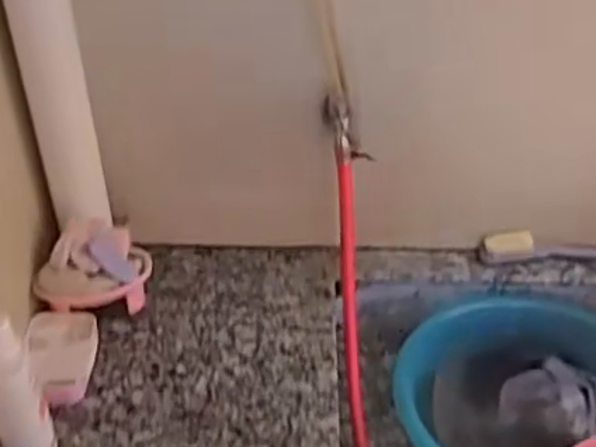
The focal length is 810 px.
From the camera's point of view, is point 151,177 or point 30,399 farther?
point 151,177

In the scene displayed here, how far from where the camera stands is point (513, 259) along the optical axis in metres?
1.167

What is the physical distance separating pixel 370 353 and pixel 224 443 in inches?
15.22

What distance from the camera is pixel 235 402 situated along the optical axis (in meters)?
0.982

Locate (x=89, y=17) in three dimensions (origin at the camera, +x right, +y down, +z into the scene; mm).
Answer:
(-291, -287, 1115)

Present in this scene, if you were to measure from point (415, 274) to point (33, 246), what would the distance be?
535 mm

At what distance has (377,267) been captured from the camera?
1.174 meters

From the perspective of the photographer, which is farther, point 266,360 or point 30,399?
point 266,360

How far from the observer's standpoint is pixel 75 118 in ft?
3.332

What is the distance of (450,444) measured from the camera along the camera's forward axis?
1084 millimetres

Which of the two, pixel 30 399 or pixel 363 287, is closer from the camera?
pixel 30 399

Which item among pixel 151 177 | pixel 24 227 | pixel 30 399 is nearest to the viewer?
pixel 30 399

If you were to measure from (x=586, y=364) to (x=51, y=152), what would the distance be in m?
0.787

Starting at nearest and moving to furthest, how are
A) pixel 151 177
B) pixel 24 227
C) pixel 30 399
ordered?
pixel 30 399, pixel 24 227, pixel 151 177

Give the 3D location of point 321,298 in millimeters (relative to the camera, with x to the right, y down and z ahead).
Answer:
(32, 105, 1130)

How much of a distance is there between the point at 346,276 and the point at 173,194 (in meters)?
0.319

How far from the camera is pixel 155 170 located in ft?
4.018

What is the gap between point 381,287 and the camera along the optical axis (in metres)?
1.180

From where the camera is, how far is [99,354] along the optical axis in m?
1.030

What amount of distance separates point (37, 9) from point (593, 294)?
2.846 ft

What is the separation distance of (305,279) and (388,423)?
244 millimetres

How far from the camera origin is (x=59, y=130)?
3.331 feet

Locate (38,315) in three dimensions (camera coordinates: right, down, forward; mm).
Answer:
(-343, 122, 1039)
